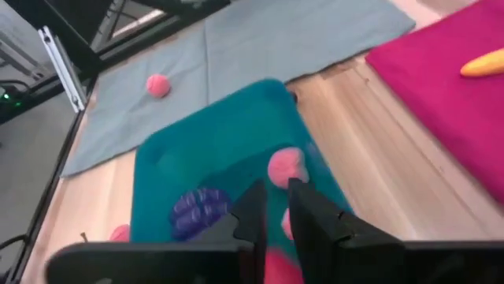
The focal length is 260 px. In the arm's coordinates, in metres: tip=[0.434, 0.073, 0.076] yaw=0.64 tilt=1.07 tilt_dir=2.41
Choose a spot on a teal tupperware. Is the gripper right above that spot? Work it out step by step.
Teal tupperware: pixel (221, 158)
Spot straight below the gripper: (313, 248)
Gap right in the image ≈ -0.068 m
Gap up in the image ≈ 0.082 m
Image right, in the arm's axes = (cos(yaw), sin(yaw)) = (cos(0.64), sin(0.64)) = (0.802, 0.597)
Image up, in the arm's axes = (-sin(yaw), cos(yaw)) = (-0.597, 0.802)
Move = gap right × image right + gap up × image up = -0.068 × (0.802, 0.597) + 0.082 × (-0.597, 0.802) = (-0.103, 0.025) m
Goal = tip + move = (0.434, 0.073) + (-0.103, 0.025) = (0.331, 0.098) m
Distance to move = √((-0.103)² + 0.025²) = 0.106 m
Lined up (within 0.02 m)? 0.106 ≥ 0.02, so no
